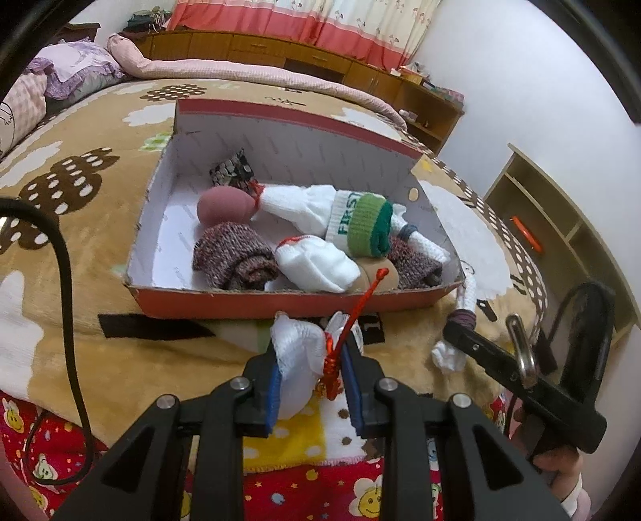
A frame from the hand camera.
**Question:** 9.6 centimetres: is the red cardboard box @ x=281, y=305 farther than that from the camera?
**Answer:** Yep

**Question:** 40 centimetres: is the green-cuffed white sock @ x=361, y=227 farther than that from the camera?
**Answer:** Nope

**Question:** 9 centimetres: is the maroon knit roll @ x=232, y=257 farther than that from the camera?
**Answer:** Yep

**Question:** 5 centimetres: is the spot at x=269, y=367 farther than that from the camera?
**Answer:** Yep

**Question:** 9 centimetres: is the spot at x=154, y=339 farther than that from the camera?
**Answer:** Yep

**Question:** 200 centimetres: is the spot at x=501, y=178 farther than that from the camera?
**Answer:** Nope

